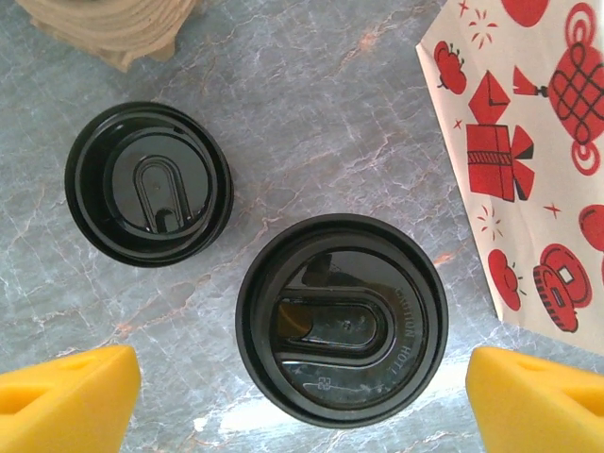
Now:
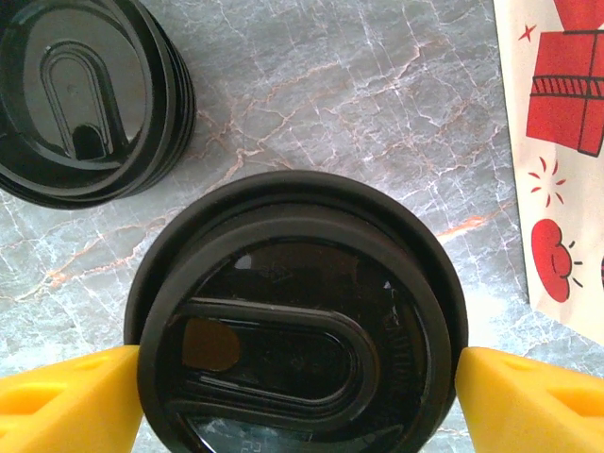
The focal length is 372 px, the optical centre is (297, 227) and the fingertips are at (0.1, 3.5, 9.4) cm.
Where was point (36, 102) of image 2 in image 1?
[127, 197]
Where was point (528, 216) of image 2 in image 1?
[483, 249]
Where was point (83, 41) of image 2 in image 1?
[164, 154]
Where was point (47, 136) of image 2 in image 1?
[132, 220]
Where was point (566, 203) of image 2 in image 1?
[504, 236]
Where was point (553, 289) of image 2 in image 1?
[510, 301]
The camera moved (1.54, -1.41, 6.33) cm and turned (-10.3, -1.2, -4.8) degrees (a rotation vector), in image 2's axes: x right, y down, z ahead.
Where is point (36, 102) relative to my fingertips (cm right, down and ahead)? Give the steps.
Match in image 1: (127, 197)
Lens distortion: small
Without the rotation = (127, 197) rotated by (10.3, 1.2, 4.8) degrees = (137, 114)
Disparity in x = 137 - 36 = 101 px
Pixels from centre = 137 - 297 = -160 px
Depth = (focal length * move right - pixels from centre * move ahead) / disparity = (372 * 1.54 - (-160) * 6.33) / 101 = (572.88 - (-1012.8)) / 101 = 1585.68 / 101 = 15.7 cm
Right of the camera ~ -11.2 cm
Down from the camera ~ -5.3 cm
From the fingertips = (right, down, depth) - fingertips = (-11.2, -5.3, 15.7) - (0.1, 3.5, 9.4) = (-11.3, -8.8, 6.3) cm
Between the fingers? no
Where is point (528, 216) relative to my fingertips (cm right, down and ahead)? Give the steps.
Match in image 1: (483, 249)
Lens distortion: small
Without the rotation = (483, 249) rotated by (10.3, 1.2, 4.8) degrees = (493, 198)
Disparity in x = 493 - 528 = -35 px
Pixels from centre = 493 - 297 = 196 px
Depth = (focal length * move right - pixels from centre * move ahead) / disparity = (372 * 1.54 - 196 * 6.33) / (-35) = (572.88 - 1240.68) / (-35) = -667.8 / (-35) = 19.1 cm
Right of the camera = (x - centre x) * depth / focal length = (528 - 297) * 19.1 / 372 = 11.9 cm
Down from the camera = (y - centre y) * depth / focal length = (216 - 227) * 19.1 / 372 = -0.6 cm
From the fingertips = (right, down, depth) - fingertips = (11.9, -0.6, 19.1) - (0.1, 3.5, 9.4) = (11.8, -4.1, 9.7) cm
Between the fingers? no
